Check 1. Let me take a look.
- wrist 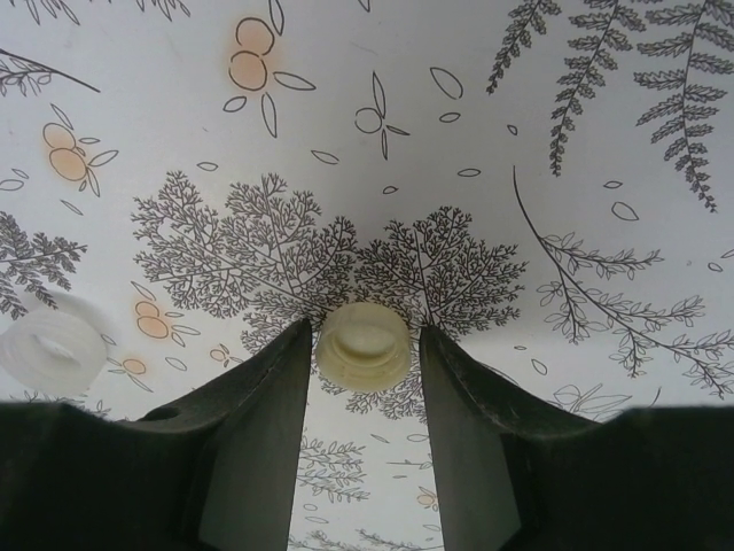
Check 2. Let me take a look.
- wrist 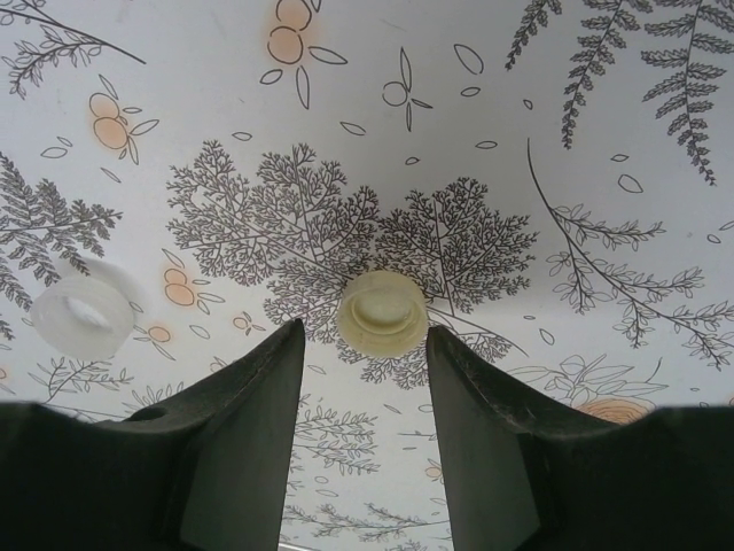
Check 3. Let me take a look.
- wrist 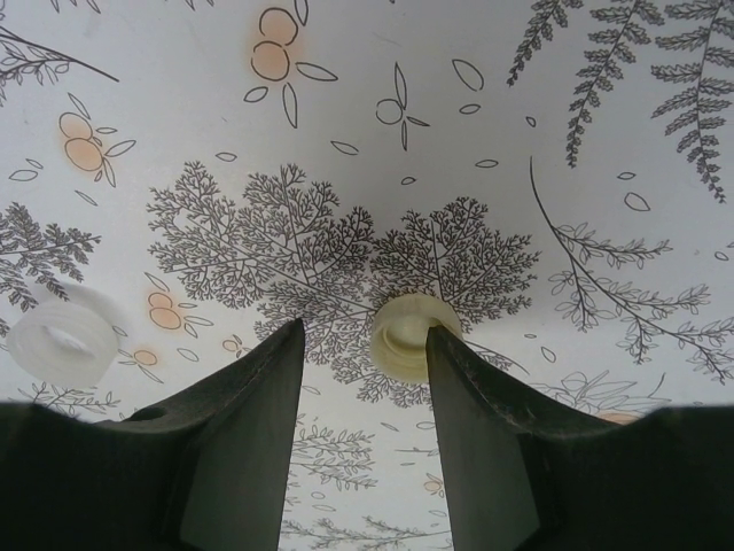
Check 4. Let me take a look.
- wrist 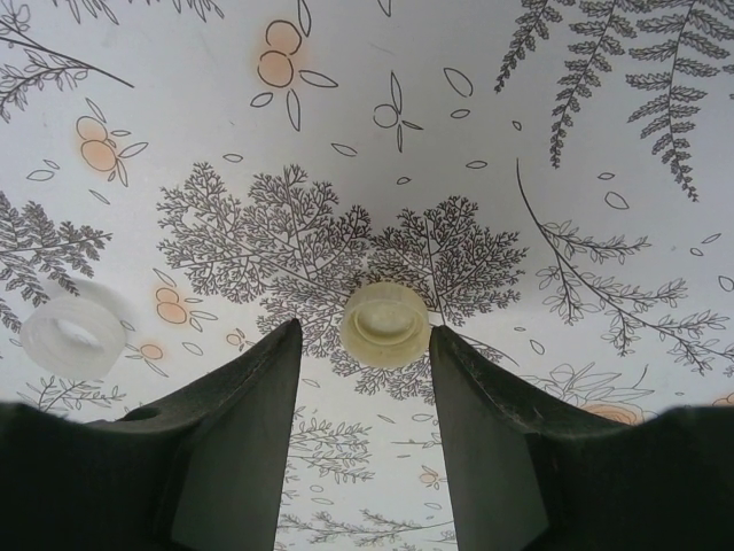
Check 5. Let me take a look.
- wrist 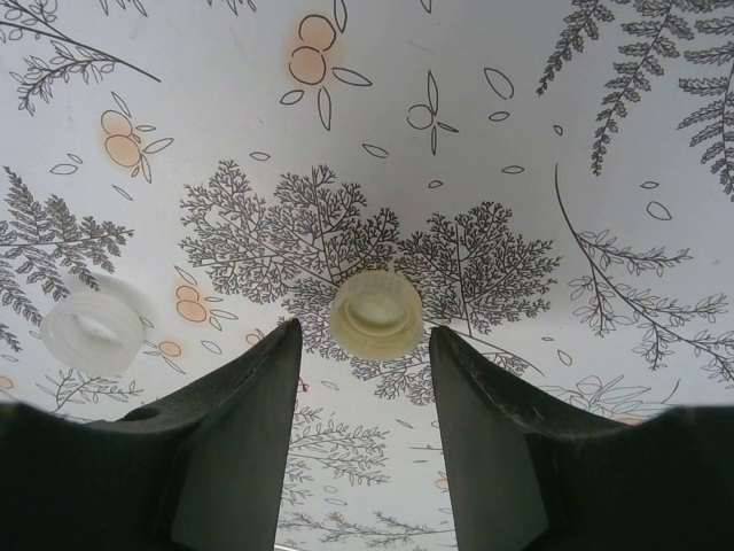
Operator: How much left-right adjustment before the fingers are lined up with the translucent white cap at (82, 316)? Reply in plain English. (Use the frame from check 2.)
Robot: In the left-right direction, the translucent white cap at (82, 316) is displaced from the claw by 10.7 centimetres left.
